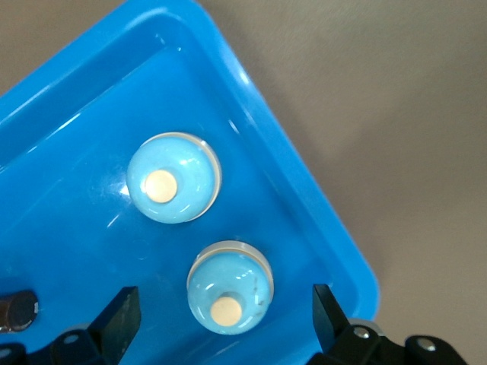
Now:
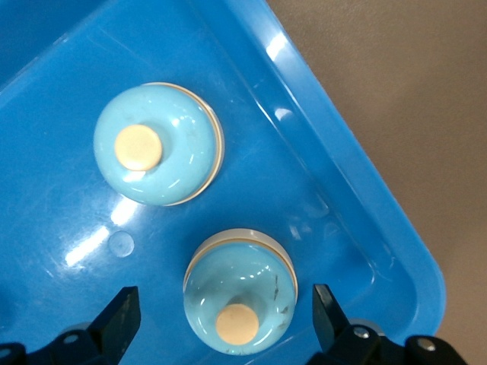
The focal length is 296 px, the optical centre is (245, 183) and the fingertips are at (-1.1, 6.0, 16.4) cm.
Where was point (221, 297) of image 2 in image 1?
[215, 291]
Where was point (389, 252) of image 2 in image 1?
[339, 263]
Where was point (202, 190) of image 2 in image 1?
[204, 211]
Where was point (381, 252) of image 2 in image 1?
[334, 262]
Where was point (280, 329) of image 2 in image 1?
[257, 317]
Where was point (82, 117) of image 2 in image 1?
[115, 152]
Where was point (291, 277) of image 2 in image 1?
[267, 278]
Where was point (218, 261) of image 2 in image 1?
[214, 265]
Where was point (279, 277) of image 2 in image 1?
[258, 279]
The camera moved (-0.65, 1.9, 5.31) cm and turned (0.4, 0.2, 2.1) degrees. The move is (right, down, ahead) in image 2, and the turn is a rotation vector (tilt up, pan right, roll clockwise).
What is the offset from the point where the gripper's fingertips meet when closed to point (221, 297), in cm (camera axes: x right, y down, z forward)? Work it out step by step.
Same point in image 1: (215, 291)
Lens distortion: small
Corrected for the turn = (215, 291) rotated by (-0.4, -0.2, -2.1) degrees = (218, 294)
Parallax in x = 218 - 221 = -3 px, too small to triangulate
Depth ≈ 13.9 cm
Right of the camera = (x - centre x) · depth / focal length = (221 - 245) · 13.9 / 296 = -1.1 cm
Down from the camera = (y - centre y) · depth / focal length = (297 - 183) · 13.9 / 296 = 5.4 cm
Offset = (right, down, depth) - fingertips = (-1.1, 5.4, 13.9) - (-1.1, 6.0, 16.4) = (0.0, -0.6, -2.5) cm
If I closed now, would that point be between the fingertips? yes
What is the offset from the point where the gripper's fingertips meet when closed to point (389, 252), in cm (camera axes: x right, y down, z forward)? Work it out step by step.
Same point in image 1: (339, 263)
Lens distortion: small
Corrected for the turn = (339, 263) rotated by (-0.4, -0.2, -2.1) degrees = (341, 262)
Parallax in x = 341 - 389 = -48 px
Pixels from centre = 341 - 245 = 96 px
Depth = (focal length · move right - pixels from centre · move ahead) / parallax = (296 · (-0.65) - 96 · 5.31) / (-48) = (-192.4 - 509.76) / (-48) = -702.16 / (-48) = 14.6 cm
Right of the camera = (x - centre x) · depth / focal length = (389 - 245) · 14.6 / 296 = 7.1 cm
Down from the camera = (y - centre y) · depth / focal length = (252 - 183) · 14.6 / 296 = 3.4 cm
Offset = (right, down, depth) - fingertips = (7.1, 3.4, 14.6) - (-1.1, 6.0, 16.4) = (8.2, -2.6, -1.8) cm
If I closed now, would that point be between the fingertips? no
